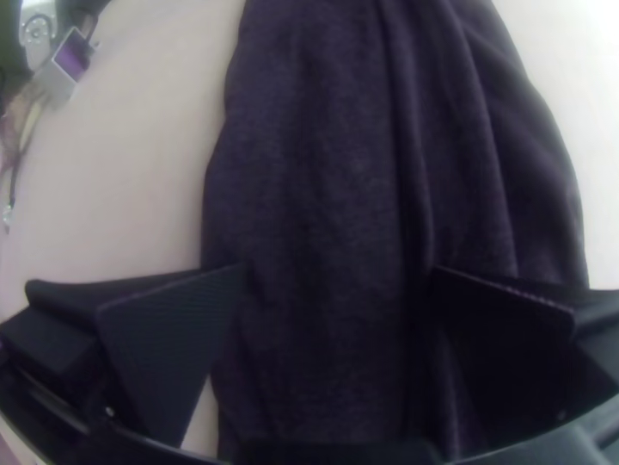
**Question:** Find the distance between the lengthwise creased t-shirt located at [313, 171] and the camera. In millimeters, please. Just the number.
**Answer:** 122

**Question:** Find the distance between the surface at [250, 28] and the camera. In millimeters, please. Just the number.
**Answer:** 157

**Question:** Find the distance between the surface at [195, 251] and the camera. In millimeters, please. Just the number.
**Answer:** 136

**Question:** Find the distance between the surface at [439, 20] and the camera. In millimeters, please. Just the number.
**Answer:** 128

**Question:** Find the distance between the surface at [584, 228] and the camera. In millimeters, please. Just the number.
**Answer:** 94

**Question:** Find the distance between the surface at [376, 22] and the camera. In millimeters, please. Just the number.
**Answer:** 140

